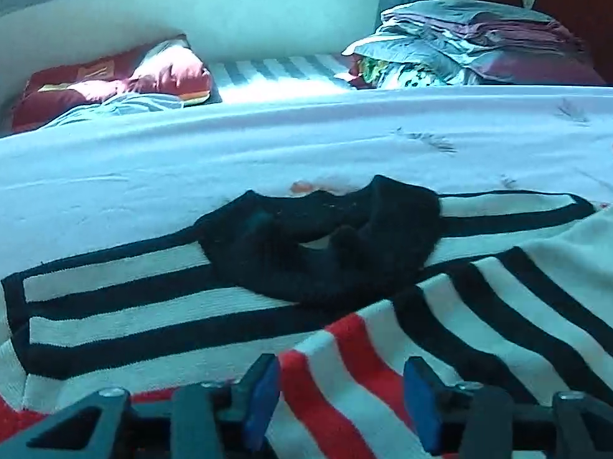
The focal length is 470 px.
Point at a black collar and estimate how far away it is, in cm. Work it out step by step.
Position in the image: (383, 228)
Opposite edges: (209, 261), (439, 234)
Size in pixels = sqrt((439 - 209)**2 + (261 - 234)**2) = 232 px
Actual size ~ 14.2 cm
Depth = focal length * actual size / size in pixels = 470 * 14.2 / 232 = 28.8 cm
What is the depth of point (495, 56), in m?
0.97
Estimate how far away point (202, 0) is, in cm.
152.4
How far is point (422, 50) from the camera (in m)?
1.13
